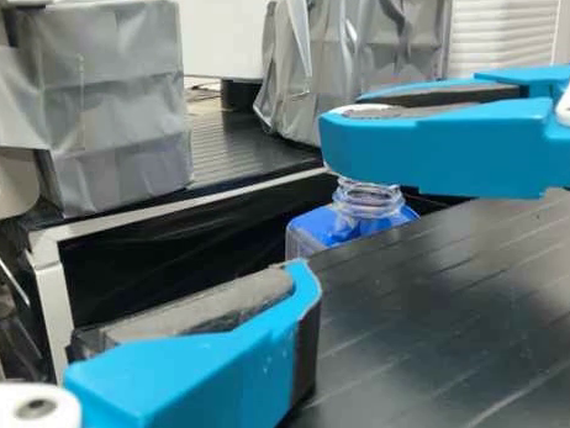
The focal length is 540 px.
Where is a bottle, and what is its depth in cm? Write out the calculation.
Position in the image: (363, 210)
Edges: (286, 229), (399, 191)
Span in the image = sqrt((399 - 286)**2 + (229 - 191)**2) = 119 px
Real span ~ 7.0 cm
Depth = focal length * real span / span in the image = 540 * 7.0 / 119 = 31.8 cm
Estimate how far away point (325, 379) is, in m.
0.162
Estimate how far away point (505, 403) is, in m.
0.149
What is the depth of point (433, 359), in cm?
16.9
